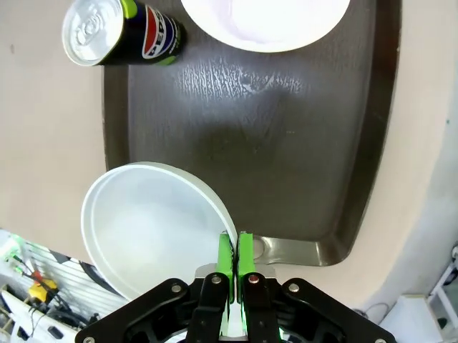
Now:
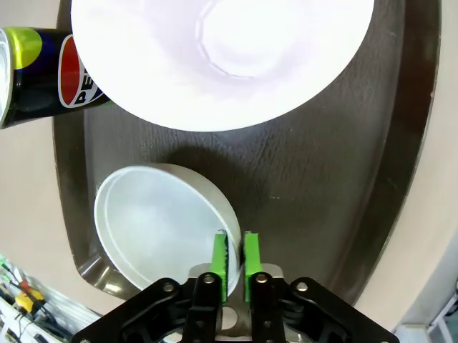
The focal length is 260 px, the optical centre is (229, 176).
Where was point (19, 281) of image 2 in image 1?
[32, 271]
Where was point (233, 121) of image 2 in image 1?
[287, 46]
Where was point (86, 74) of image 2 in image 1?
[159, 33]
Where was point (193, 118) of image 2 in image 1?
[265, 45]
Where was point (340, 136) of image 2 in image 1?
[335, 83]
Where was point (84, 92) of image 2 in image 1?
[155, 46]
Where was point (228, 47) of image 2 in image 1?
[252, 21]
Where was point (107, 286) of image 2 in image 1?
hidden
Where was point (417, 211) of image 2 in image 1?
[401, 142]
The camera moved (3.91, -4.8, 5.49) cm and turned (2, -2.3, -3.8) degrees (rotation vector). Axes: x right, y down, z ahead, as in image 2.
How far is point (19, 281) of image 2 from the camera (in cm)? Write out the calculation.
In image 1: (32, 271)
Lens distortion: too large to triangulate
Estimated depth: about 58.6 cm
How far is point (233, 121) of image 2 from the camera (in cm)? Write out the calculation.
In image 1: (287, 46)
Lens distortion: too large to triangulate
Estimated depth: about 7.1 cm
